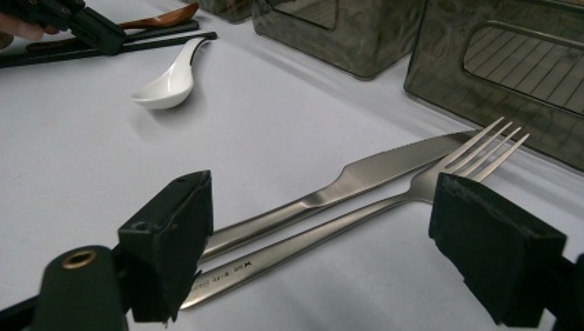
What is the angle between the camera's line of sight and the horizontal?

approximately 48°

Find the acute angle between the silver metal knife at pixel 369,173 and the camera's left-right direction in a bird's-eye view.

approximately 24°

